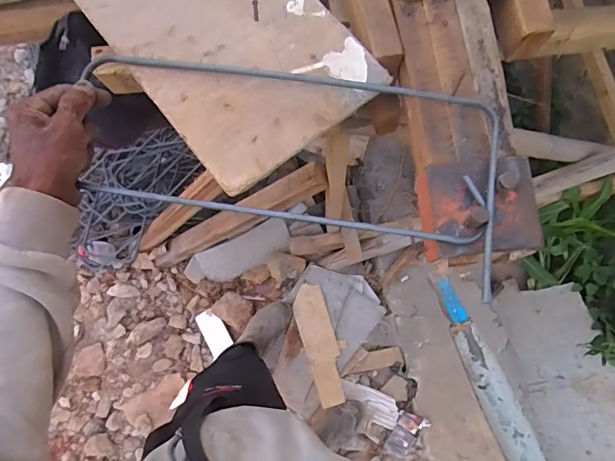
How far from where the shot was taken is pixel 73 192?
0.435m

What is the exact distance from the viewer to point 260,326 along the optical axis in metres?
1.323

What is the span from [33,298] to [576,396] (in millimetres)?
1733

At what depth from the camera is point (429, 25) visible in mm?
464

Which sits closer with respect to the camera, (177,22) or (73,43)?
(177,22)

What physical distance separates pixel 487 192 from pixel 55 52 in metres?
0.534

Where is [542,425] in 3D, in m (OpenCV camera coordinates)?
(0.839, 0.697, 1.522)

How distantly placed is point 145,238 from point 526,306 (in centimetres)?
142.9

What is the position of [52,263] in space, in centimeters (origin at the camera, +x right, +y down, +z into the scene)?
(-21.5, 2.8, 38.8)

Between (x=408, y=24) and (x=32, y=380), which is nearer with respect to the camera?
(x=32, y=380)

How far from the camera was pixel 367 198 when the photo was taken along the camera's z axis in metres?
1.509

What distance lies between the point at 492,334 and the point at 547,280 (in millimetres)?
521

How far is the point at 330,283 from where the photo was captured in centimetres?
137.3

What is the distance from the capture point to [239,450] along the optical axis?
42.0 centimetres

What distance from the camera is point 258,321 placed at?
4.393 ft

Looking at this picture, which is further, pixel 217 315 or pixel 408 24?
pixel 217 315

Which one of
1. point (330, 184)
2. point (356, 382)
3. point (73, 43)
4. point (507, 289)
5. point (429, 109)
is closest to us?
point (429, 109)

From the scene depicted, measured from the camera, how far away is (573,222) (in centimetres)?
143.8

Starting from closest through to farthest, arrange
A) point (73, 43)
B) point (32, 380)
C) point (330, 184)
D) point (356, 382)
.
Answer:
point (32, 380)
point (73, 43)
point (330, 184)
point (356, 382)

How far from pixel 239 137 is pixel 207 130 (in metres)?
0.032

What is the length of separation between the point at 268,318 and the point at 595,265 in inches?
46.81

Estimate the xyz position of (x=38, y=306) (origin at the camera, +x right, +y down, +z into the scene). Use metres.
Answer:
(-0.222, 0.063, 0.379)

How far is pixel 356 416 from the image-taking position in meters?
1.242
